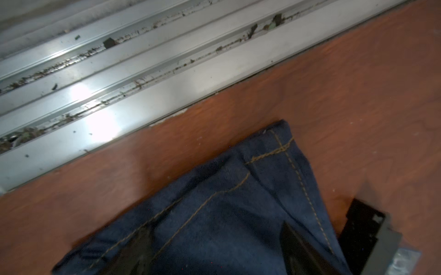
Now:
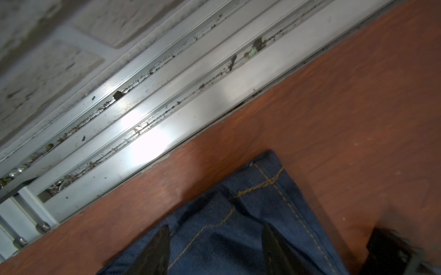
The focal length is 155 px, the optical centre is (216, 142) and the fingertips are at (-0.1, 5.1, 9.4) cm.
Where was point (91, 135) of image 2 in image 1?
[68, 83]
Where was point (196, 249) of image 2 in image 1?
[201, 218]
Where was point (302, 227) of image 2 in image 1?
[304, 195]
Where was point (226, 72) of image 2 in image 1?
[245, 39]
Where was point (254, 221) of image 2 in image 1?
[263, 189]
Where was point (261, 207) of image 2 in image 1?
[271, 174]
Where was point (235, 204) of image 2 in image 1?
[248, 169]
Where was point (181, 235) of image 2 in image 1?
[187, 203]
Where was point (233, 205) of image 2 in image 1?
[247, 169]
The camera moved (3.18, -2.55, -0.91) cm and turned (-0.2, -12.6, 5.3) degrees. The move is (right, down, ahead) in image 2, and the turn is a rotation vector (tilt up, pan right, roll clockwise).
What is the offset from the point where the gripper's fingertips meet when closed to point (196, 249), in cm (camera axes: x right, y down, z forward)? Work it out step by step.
In image 1: (201, 218)
Lens distortion: small
Without the rotation = (201, 218) rotated by (0.2, 12.6, -5.3) degrees = (242, 217)
Parallax in x = 242 - 196 = 46 px
Pixels from centre = 242 - 216 = 26 px
Depth = (focal length · move right - pixels from centre · move ahead) / parallax = (155 · 3.18 - 26 · (-0.91)) / 46 = (492.9 - (-23.66)) / 46 = 516.56 / 46 = 11.2 cm
Right of the camera ≈ -1.5 cm
Down from the camera ≈ 7.2 cm
From the fingertips = (right, down, depth) - fingertips = (-1.5, 7.2, 11.2) - (-0.1, 5.1, 9.4) = (-1.4, 2.1, 1.8) cm
Between the fingers? no
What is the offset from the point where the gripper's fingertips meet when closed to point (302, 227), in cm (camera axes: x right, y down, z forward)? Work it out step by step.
In image 1: (304, 195)
Lens distortion: small
Without the rotation = (304, 195) rotated by (0.2, 12.6, -5.3) degrees = (362, 192)
Parallax in x = 362 - 302 = 60 px
Pixels from centre = 362 - 216 = 146 px
Depth = (focal length · move right - pixels from centre · move ahead) / parallax = (155 · 3.18 - 146 · (-0.91)) / 60 = (492.9 - (-132.86)) / 60 = 625.76 / 60 = 10.4 cm
Right of the camera ≈ 5.8 cm
Down from the camera ≈ 5.4 cm
From the fingertips = (right, down, depth) - fingertips = (5.8, 5.4, 10.4) - (-0.1, 5.1, 9.4) = (5.9, 0.3, 1.0) cm
Between the fingers? no
